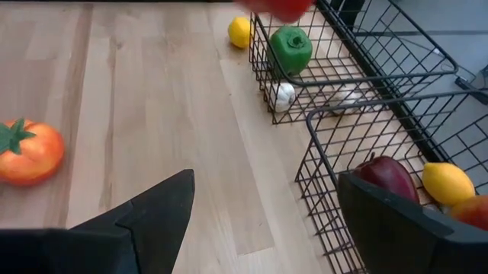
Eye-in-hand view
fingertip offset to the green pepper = 66 mm to the right / 62 mm up / 356 mm forward
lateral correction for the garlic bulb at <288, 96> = right
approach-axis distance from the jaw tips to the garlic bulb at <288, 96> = 302 mm
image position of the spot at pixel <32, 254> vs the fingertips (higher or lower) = lower
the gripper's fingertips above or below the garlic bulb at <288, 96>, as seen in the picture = below
